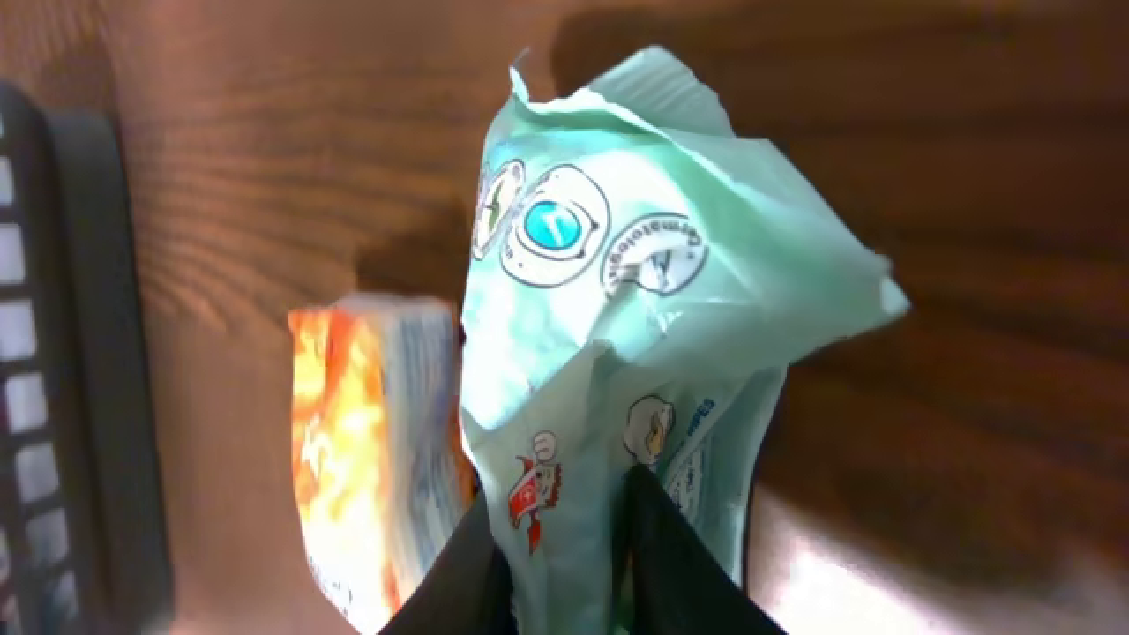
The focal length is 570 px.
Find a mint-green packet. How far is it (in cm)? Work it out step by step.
Location: (672, 270)
Edge pixels: (468, 341), (831, 341)
Span in the image = 831 - 468 = 363 px
True span ~ 4.8 cm
Depth = focal length * true span / span in the image = 570 * 4.8 / 363 = 7.5 cm
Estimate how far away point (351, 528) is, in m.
0.119
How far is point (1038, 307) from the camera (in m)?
0.072
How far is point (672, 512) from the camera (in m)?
0.076
